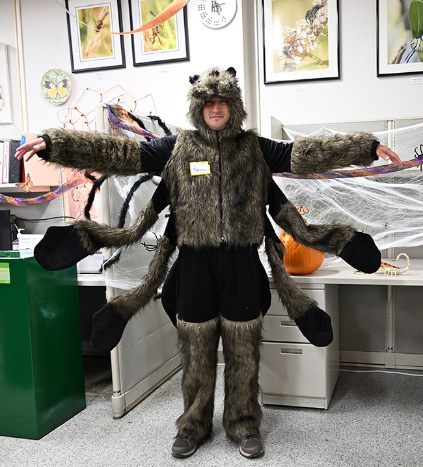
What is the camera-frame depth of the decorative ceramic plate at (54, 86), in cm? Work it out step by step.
Edges: (55, 68), (55, 105)
Physical span across the view ≈ 25.5 cm
Span in pixels = 105 - 68 = 37 px
Focal length ≈ 480 px
Distance from the camera = focal length × physical span / span in pixels = 480 × 25.5 / 37 = 330.8 cm
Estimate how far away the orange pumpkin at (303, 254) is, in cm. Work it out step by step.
Edges: (279, 236), (323, 260)
Physical span across the view ≈ 25.2 cm
Span in pixels = √((323 - 279)² + (260 - 236)²) = 50 px
Distance from the camera = focal length × physical span / span in pixels = 480 × 25.2 / 50 = 241.9 cm
